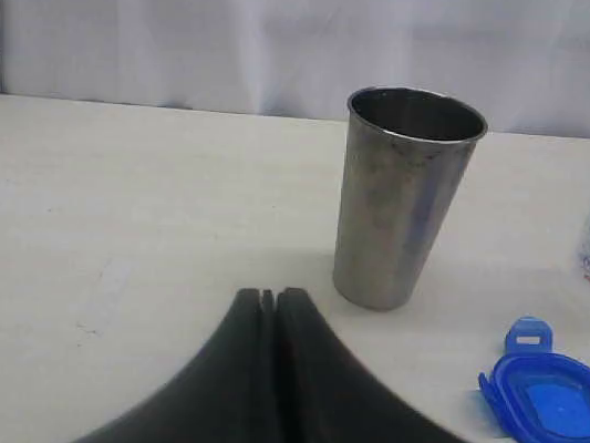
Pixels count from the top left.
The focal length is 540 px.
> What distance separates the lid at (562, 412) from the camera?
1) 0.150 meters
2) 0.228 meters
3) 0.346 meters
3
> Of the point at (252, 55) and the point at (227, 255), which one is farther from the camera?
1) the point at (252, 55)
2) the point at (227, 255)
1
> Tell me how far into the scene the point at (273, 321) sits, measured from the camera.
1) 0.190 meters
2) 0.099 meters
2
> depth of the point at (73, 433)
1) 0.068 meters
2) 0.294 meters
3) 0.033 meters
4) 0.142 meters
2
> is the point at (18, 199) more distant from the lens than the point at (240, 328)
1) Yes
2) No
1
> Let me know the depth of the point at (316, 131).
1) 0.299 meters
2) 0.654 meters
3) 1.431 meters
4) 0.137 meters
2
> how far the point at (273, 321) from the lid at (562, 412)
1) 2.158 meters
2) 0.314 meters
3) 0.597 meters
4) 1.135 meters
2
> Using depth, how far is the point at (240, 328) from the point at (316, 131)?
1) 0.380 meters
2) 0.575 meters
2
